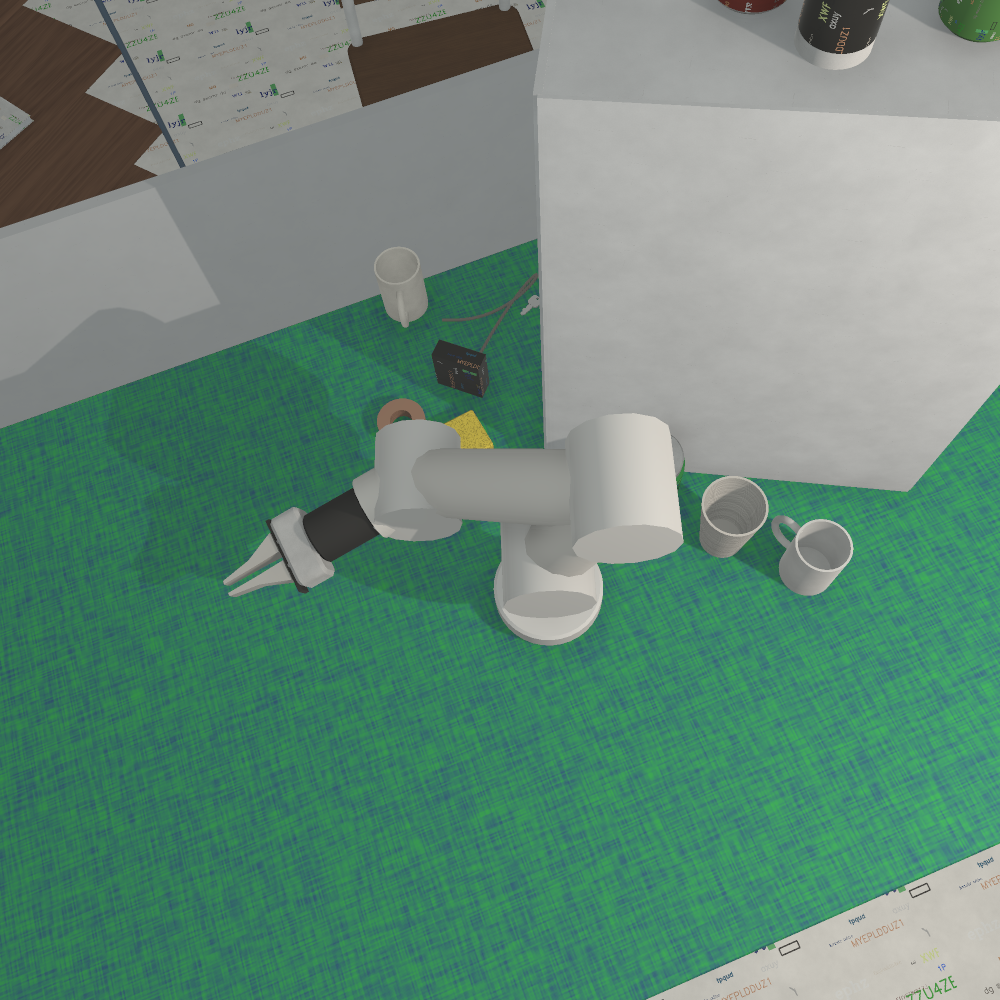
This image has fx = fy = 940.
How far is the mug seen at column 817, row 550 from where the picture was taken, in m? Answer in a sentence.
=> I'd say 1.27 meters.
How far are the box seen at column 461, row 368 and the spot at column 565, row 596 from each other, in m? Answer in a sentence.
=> It's about 0.41 meters.
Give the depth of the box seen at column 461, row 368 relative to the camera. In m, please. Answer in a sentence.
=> I'd estimate 1.33 meters.
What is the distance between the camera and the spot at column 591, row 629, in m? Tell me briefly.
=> 1.24 meters, roughly.
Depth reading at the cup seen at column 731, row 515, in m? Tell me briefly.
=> Maybe 1.28 meters.
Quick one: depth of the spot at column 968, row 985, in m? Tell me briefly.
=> Roughly 1.86 meters.
